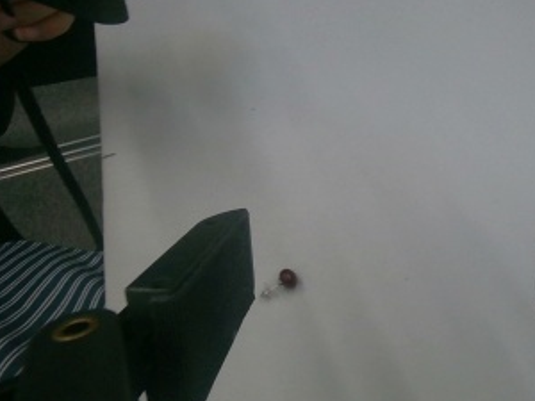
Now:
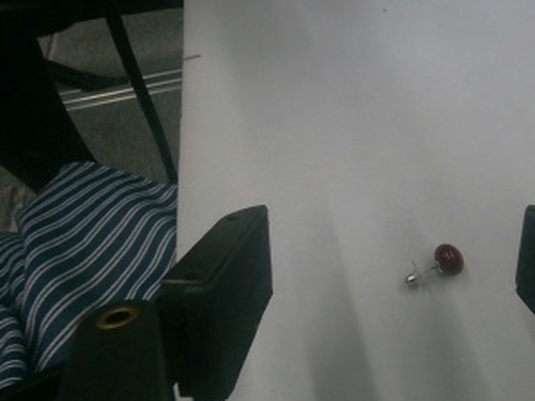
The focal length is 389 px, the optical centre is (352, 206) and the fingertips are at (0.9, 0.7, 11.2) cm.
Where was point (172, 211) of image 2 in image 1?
[100, 272]
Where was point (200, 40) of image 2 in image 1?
[114, 141]
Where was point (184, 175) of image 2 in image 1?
[110, 243]
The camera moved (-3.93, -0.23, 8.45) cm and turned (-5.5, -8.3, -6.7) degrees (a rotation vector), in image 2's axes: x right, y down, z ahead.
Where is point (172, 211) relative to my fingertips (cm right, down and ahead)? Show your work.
Match in image 1: (100, 272)
Lens distortion: small
Corrected for the turn = (100, 272) rotated by (5.5, 8.3, 6.7) degrees = (172, 206)
Parallax in y = 206 - 211 = -5 px, too small to triangulate
Depth by eye ≈ 24.2 cm
Right of the camera = (x - centre x) × depth / focal length = (172 - 352) × 24.2 / 389 = -11.2 cm
Down from the camera = (y - centre y) × depth / focal length = (211 - 206) × 24.2 / 389 = 0.3 cm
Offset = (right, down, depth) - fingertips = (-11.2, 0.3, 24.2) - (0.9, 0.7, 11.2) = (-12.1, -0.4, 13.0) cm
Would closing now pinch that exact spot? no
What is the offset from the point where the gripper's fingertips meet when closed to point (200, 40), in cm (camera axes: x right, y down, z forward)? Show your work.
Match in image 1: (114, 141)
Lens distortion: small
Corrected for the turn = (114, 141) rotated by (5.5, 8.3, 6.7) degrees = (192, 85)
Parallax in y = 85 - 40 = 45 px
Pixels from centre = 85 - 206 = -121 px
Depth = (focal length × move down - pixels from centre × move ahead) / parallax = (389 × (-0.23) - (-121) × 8.45) / 45 = (-89.47 - (-1022.45)) / 45 = 932.98 / 45 = 20.7 cm
Right of the camera = (x - centre x) × depth / focal length = (200 - 352) × 20.7 / 389 = -8.1 cm
Down from the camera = (y - centre y) × depth / focal length = (40 - 206) × 20.7 / 389 = -8.8 cm
Offset = (right, down, depth) - fingertips = (-8.1, -8.8, 20.7) - (0.9, 0.7, 11.2) = (-9.0, -9.5, 9.5) cm
Would closing now pinch that exact spot? no
